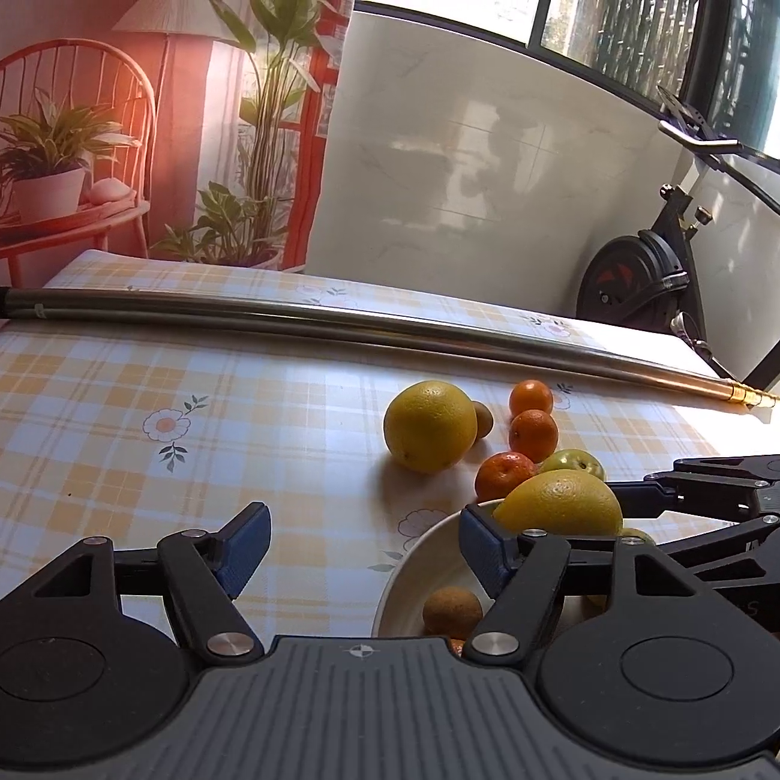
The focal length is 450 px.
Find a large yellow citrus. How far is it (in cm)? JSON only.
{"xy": [432, 420], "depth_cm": 25.3}
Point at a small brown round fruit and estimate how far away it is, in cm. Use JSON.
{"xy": [452, 610], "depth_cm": 17.9}
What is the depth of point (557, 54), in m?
1.08
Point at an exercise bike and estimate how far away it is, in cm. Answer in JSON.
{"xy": [639, 282], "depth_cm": 114.4}
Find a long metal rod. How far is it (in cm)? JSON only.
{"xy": [215, 312], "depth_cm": 35.2}
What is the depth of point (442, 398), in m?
0.26
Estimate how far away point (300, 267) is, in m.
1.25
